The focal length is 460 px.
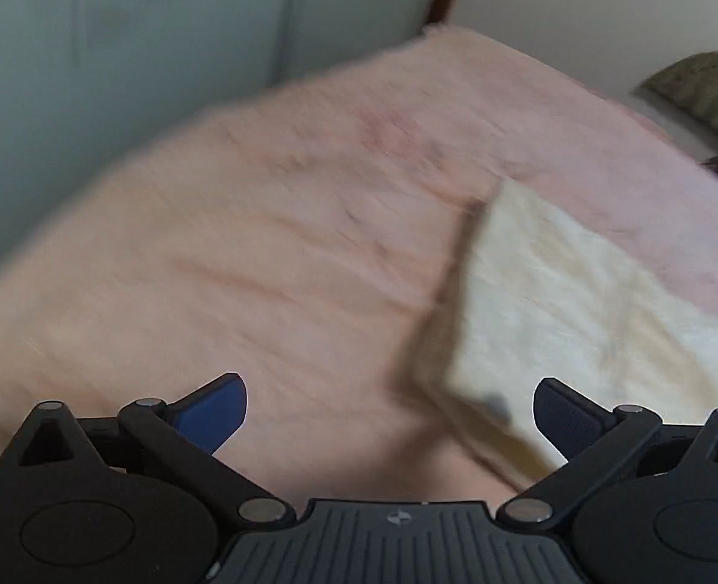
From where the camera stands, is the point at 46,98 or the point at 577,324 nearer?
the point at 577,324

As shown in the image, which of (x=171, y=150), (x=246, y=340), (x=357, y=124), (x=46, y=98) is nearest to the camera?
(x=246, y=340)

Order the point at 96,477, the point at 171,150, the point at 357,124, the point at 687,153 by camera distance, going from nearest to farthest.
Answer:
the point at 96,477 < the point at 171,150 < the point at 357,124 < the point at 687,153

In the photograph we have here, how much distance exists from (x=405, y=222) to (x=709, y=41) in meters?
1.483

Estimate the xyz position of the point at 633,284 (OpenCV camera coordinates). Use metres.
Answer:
(0.218, -0.004, 0.318)

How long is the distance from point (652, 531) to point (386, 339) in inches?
7.67

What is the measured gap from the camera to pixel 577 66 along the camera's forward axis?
4.247ft

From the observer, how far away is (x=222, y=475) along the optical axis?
0.075 m

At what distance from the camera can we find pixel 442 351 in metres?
0.232

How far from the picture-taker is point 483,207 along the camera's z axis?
1.118ft

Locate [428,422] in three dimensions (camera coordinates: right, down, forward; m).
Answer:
(0.034, 0.066, 0.222)

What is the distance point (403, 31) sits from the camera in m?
1.332

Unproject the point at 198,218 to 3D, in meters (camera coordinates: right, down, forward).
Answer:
(-0.096, -0.043, 0.256)

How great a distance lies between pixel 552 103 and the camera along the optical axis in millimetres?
550

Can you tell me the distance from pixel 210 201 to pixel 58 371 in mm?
138

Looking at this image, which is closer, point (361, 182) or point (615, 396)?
point (615, 396)

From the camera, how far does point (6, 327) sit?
0.189 metres

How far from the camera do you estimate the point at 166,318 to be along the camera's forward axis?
0.700 feet

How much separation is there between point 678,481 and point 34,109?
2.172 ft

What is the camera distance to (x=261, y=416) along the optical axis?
0.654ft

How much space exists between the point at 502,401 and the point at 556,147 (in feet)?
1.208

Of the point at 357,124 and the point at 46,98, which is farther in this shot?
the point at 46,98

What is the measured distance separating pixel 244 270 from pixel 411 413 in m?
0.116
